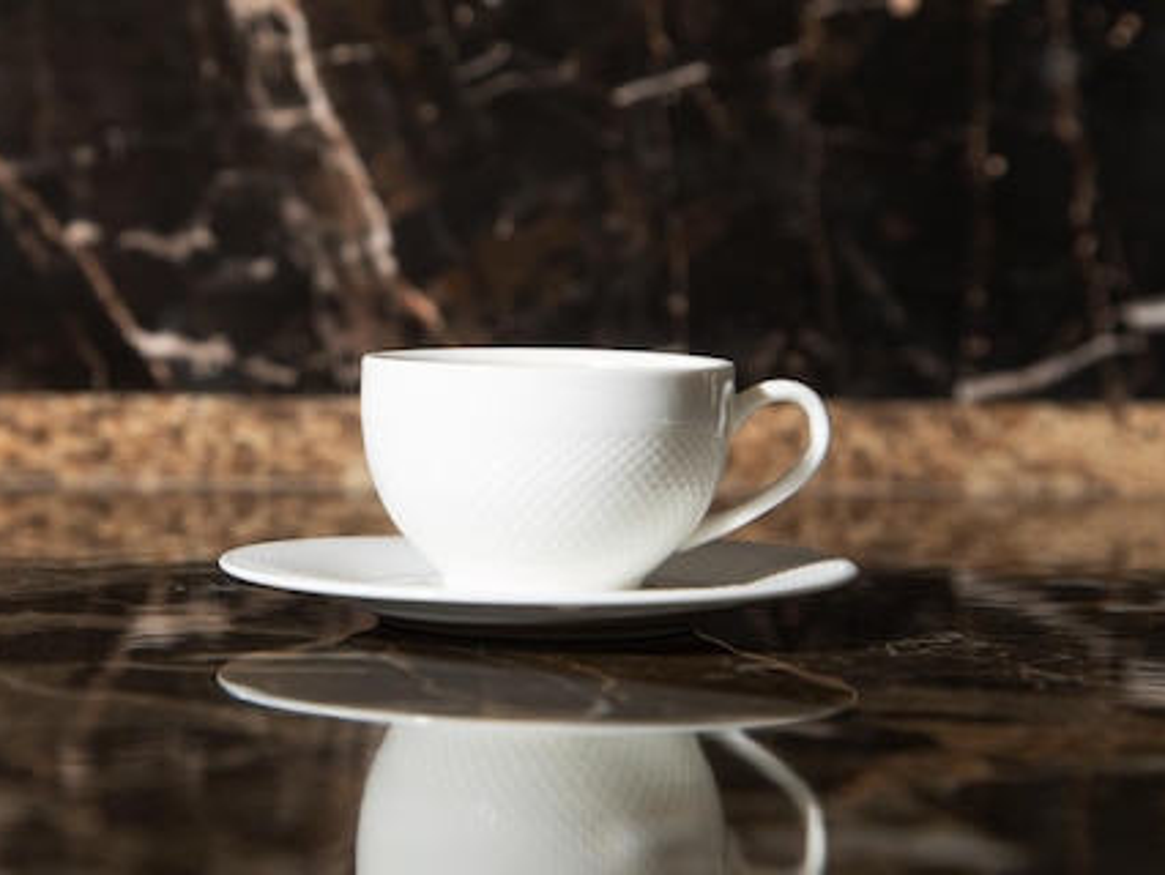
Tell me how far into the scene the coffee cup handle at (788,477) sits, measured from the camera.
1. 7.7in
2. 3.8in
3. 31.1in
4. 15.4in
3
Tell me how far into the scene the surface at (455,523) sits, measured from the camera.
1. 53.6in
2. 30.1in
2
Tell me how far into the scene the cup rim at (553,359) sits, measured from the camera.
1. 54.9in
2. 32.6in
2
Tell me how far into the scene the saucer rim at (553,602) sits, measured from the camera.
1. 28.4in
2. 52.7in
1
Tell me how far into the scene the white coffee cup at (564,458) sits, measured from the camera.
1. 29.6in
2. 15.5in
1
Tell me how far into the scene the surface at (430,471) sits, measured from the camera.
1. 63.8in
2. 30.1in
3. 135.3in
2
